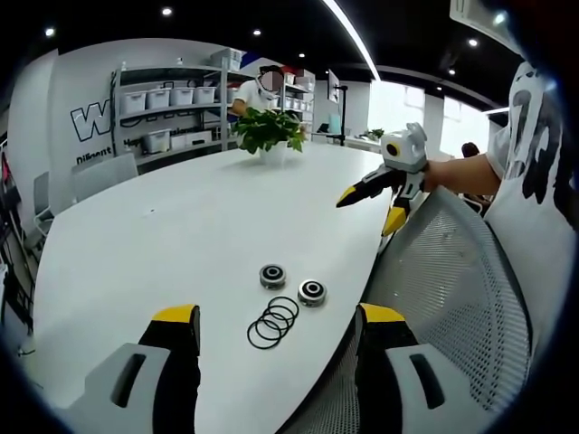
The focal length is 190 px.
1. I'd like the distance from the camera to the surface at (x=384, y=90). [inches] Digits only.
154.1
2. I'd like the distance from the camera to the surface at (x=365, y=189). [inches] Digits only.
12.9
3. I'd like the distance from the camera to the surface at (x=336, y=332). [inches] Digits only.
8.6
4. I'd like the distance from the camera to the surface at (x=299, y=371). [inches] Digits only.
6.7
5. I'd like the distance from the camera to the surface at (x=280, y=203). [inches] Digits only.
21.7
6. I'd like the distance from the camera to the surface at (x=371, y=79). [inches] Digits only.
155.1
